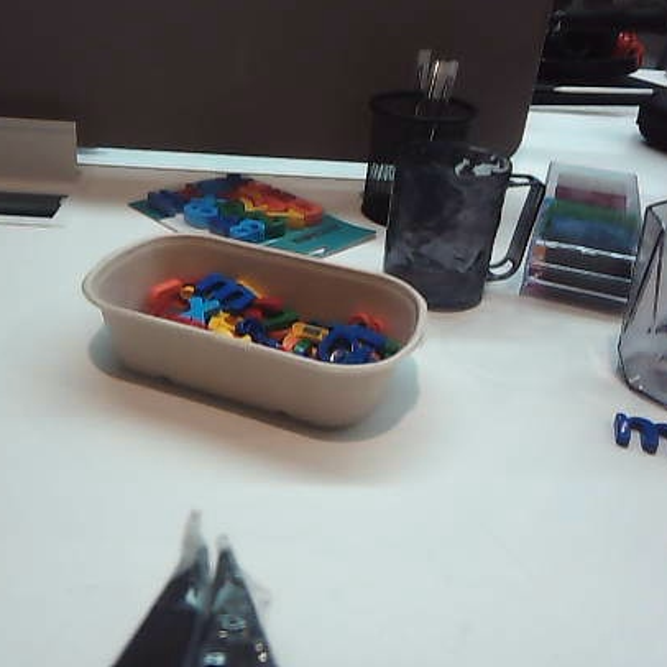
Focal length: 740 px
What advance is still needed to bring the fingertips level with the dark mug seen at 447,225 in inches? Roughly is fine. Say it as you would aloud.
Answer: fifteen inches
Which way must you shift to be aligned with the dark mug seen at 447,225: left or right?
Answer: right
